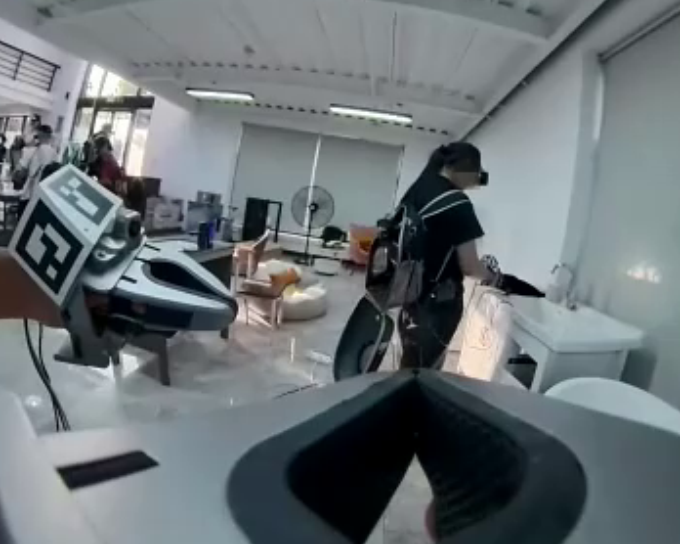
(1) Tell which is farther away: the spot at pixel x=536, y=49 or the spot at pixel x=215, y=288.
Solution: The spot at pixel x=536, y=49.
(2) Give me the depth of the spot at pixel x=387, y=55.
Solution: Approx. 2.70 m.
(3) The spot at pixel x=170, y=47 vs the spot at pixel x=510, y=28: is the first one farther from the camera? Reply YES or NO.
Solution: YES.
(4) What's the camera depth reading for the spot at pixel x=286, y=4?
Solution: Approx. 2.09 m.
